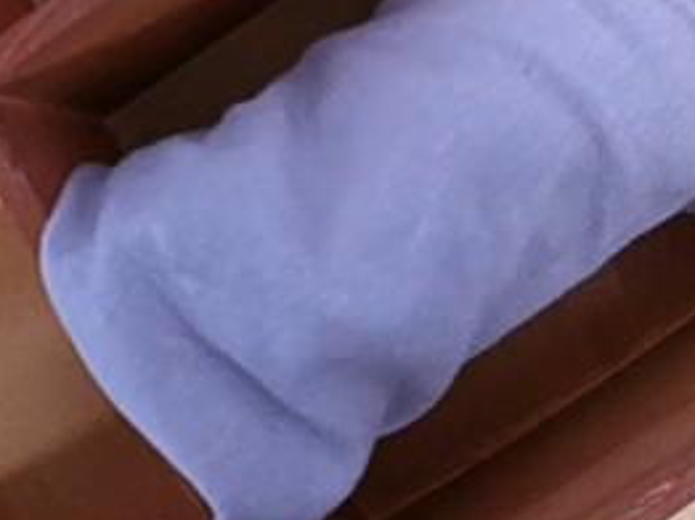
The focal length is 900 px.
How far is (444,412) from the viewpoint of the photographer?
14.1 centimetres

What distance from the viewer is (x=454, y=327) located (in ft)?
0.31

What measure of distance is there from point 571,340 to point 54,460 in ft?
0.28

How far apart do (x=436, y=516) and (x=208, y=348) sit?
57 millimetres

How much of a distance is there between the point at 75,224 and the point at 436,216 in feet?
0.12

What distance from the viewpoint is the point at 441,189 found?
8.9 cm

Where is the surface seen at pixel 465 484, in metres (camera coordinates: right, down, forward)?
(0.018, 0.035, 0.135)

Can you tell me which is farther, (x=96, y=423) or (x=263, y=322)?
(x=96, y=423)

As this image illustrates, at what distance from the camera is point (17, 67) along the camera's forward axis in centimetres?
9.4

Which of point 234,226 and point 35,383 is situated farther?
point 35,383

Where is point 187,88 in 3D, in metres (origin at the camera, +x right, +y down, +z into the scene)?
(-0.025, -0.026, 0.137)

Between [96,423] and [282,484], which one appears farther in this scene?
[96,423]

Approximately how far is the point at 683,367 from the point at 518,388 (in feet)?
0.09

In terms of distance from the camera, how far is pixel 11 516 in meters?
0.15

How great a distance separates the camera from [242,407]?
0.09m

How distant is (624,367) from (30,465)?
3.90 inches

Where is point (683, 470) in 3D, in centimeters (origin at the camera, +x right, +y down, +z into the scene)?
(3.7, 2.4, 9.5)

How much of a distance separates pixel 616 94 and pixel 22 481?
0.12 metres

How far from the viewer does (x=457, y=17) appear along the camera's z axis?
0.302 ft

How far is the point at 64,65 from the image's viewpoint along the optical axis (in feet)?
0.34

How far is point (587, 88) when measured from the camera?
0.290ft
